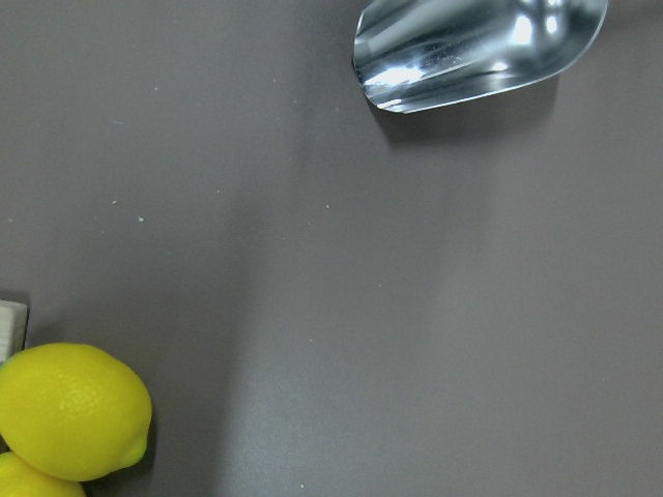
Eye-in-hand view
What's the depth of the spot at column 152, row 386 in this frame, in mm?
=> It's about 310 millimeters away.
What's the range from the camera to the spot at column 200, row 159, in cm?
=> That's 31.1 centimeters.
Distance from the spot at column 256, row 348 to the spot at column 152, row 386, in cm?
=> Best guess: 7.1 centimeters.
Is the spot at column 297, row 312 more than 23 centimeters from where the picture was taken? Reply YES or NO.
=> YES
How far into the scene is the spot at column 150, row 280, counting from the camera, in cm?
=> Estimated at 31.0 centimeters.
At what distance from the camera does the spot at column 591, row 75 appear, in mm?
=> The spot at column 591, row 75 sits about 327 millimeters away.
